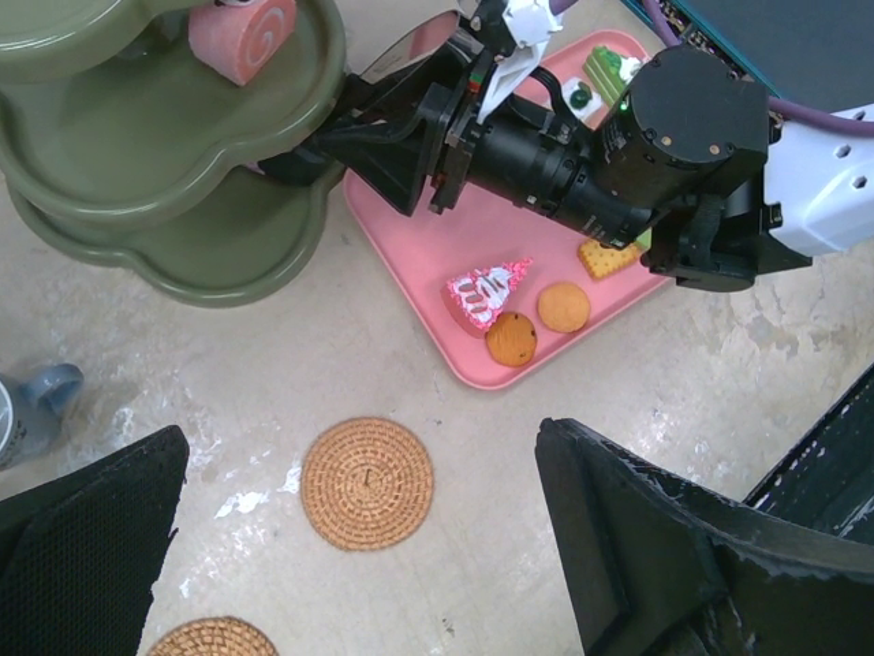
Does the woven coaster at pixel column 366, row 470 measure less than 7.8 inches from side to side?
Yes.

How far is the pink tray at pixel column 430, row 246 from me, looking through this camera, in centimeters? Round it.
48 centimeters.

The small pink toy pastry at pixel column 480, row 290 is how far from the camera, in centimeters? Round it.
44 centimeters.

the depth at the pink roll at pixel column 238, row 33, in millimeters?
319 millimeters.

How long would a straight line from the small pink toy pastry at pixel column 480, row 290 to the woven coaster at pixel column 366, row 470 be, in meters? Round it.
0.16 meters.

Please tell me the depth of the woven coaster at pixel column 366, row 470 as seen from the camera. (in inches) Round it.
17 inches.

